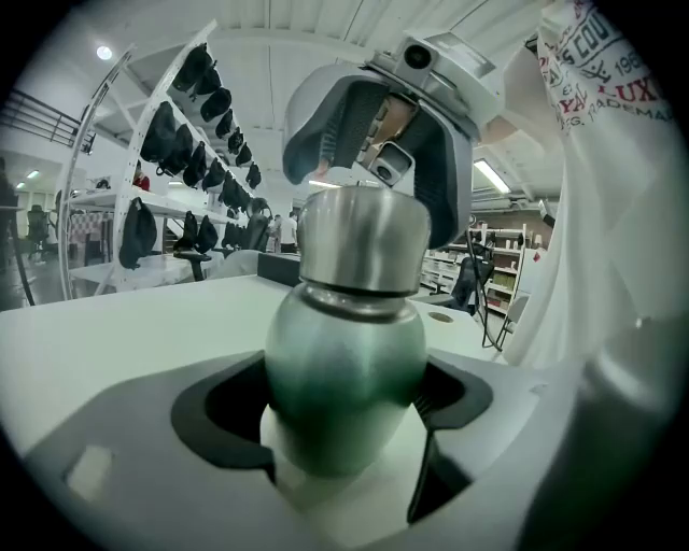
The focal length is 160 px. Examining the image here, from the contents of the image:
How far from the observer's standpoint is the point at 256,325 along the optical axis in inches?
8.08

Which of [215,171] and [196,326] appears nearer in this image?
[196,326]

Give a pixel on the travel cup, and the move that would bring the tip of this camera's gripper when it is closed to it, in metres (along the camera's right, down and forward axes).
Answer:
(345, 377), offset (-0.007, -0.013, -0.053)

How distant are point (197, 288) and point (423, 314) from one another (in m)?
0.50

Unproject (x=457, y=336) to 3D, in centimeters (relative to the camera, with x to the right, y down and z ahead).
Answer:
(21.5, 11.9, 25.5)

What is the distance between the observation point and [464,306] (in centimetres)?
174.6

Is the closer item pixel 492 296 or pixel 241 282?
pixel 241 282

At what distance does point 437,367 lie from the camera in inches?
2.61

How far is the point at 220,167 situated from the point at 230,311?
4.013ft

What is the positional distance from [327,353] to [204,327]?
0.21 m

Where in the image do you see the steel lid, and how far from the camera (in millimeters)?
(360, 243), 58 millimeters

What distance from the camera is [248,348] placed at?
6.11 inches

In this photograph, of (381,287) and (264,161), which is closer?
(381,287)

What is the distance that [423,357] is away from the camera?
2.77 inches

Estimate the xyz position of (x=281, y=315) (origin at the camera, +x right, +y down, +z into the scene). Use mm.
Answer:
(-29, 20, 73)

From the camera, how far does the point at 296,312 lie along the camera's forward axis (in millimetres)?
68

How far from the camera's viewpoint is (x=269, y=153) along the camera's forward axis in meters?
3.02

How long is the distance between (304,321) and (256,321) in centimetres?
19.3

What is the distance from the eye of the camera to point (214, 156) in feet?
2.59
